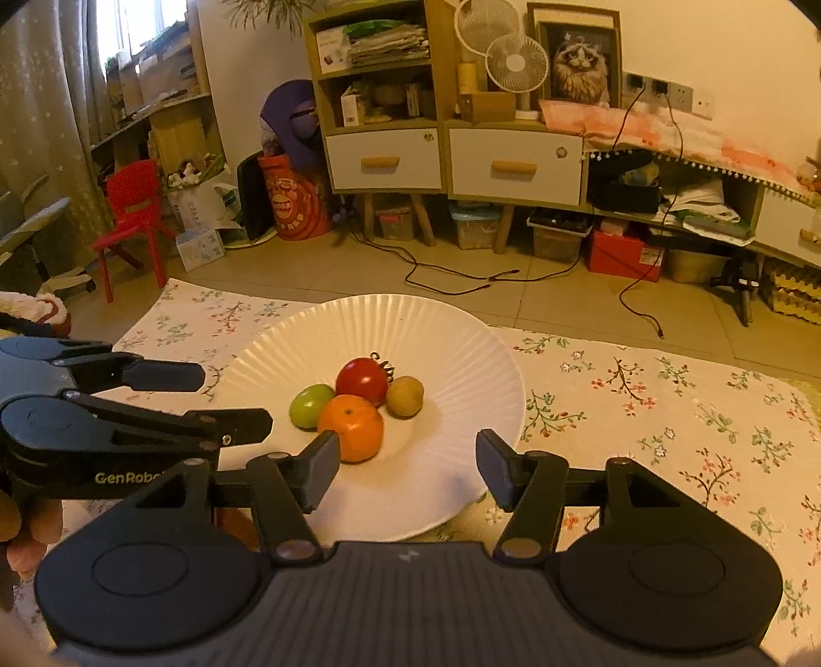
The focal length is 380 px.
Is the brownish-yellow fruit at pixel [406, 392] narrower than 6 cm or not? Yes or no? yes
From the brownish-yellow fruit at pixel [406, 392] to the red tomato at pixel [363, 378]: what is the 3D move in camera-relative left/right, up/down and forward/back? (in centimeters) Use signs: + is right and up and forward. -2.8, 0.9, 0.4
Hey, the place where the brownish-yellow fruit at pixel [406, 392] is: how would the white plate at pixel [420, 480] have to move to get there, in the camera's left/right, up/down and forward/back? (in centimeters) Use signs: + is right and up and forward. -0.8, 4.6, 4.1
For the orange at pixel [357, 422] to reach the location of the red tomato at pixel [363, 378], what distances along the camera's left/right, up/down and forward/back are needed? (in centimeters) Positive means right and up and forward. 0.0, 2.4, 3.1
